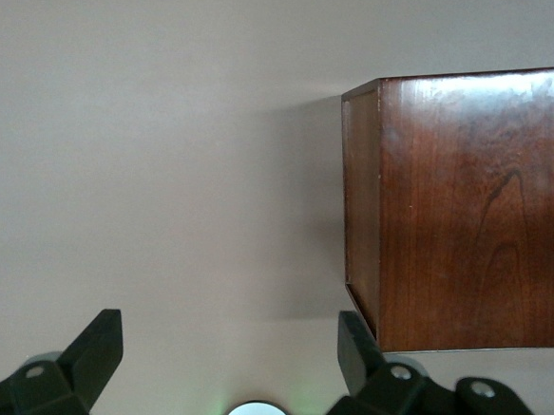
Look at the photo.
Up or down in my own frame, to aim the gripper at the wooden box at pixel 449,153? up
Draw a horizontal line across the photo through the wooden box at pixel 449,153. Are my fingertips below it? yes
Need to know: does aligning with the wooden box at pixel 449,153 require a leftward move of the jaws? no
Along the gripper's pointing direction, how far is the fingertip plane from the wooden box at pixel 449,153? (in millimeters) roughly 270 millimeters
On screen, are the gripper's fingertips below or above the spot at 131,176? below
